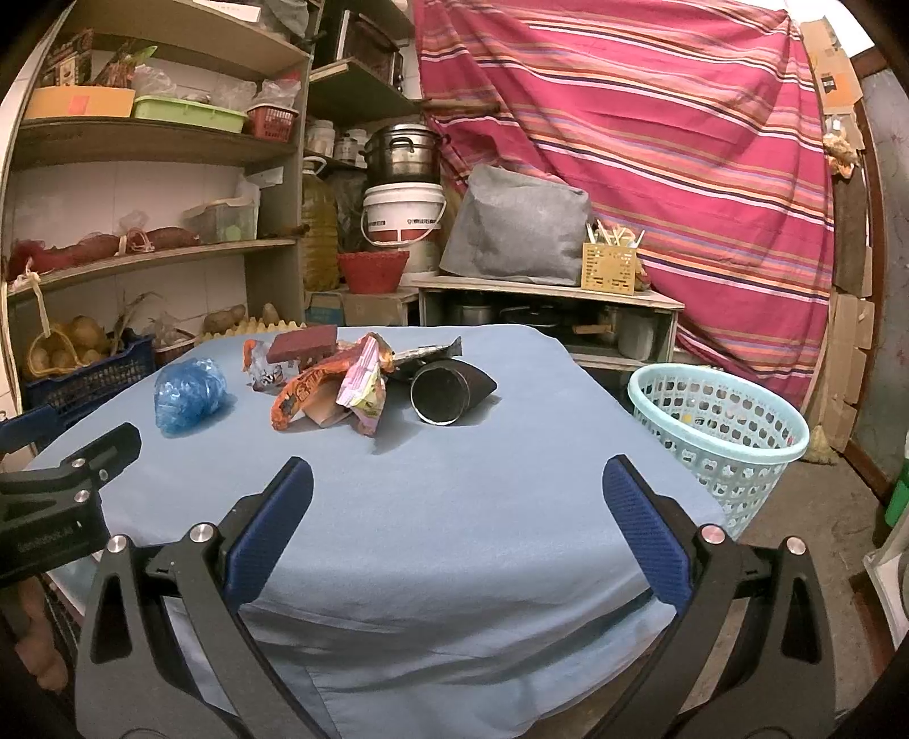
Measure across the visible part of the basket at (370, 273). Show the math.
Physical span ≈ 18.2 cm
Edge pixels: (343, 275), (403, 270)
Span in the image = √((403 - 343)² + (275 - 270)²) = 60 px
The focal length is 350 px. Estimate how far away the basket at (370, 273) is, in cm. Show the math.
Depth = focal length · physical span / span in the image = 350 · 18.2 / 60 = 106.2 cm
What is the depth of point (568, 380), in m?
0.431
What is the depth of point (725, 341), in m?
1.064
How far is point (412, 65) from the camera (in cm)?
112.1
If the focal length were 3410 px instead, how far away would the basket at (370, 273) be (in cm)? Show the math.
Depth = focal length · physical span / span in the image = 3410 · 18.2 / 60 = 1034.4 cm
